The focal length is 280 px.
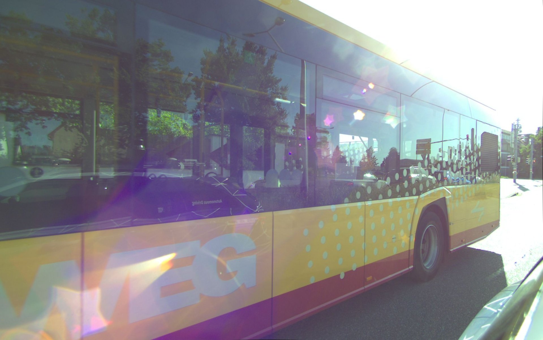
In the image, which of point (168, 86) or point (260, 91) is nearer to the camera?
point (260, 91)

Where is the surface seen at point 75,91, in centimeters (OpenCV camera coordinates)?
(-228, -86, 333)

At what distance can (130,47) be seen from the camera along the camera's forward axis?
58.7 inches

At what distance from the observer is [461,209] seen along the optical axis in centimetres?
447

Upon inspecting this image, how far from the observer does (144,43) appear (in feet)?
4.65

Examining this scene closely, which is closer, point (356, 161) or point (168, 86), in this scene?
point (356, 161)

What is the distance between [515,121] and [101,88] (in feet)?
142

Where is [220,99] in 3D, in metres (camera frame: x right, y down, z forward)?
(-0.70, -0.94, 4.12)

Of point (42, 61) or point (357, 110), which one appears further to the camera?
point (357, 110)

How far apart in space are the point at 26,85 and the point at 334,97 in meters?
3.33

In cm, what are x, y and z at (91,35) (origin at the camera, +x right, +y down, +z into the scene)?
(-88, -63, 140)

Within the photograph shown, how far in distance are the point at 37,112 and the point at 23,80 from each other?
355 millimetres

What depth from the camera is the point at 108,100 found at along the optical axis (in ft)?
12.0

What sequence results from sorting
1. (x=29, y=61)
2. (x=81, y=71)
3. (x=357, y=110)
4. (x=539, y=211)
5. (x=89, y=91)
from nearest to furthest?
(x=29, y=61)
(x=81, y=71)
(x=89, y=91)
(x=357, y=110)
(x=539, y=211)

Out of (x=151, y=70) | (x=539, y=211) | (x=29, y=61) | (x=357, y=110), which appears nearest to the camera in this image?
(x=151, y=70)

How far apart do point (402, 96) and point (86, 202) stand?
3.98 meters

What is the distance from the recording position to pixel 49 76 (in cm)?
264

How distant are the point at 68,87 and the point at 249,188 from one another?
297 centimetres

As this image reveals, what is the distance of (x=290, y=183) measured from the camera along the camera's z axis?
4920 millimetres

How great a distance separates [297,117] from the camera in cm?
521

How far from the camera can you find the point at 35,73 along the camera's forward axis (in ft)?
8.96

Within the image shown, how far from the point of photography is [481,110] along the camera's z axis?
515 cm

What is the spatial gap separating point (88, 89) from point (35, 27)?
240 centimetres
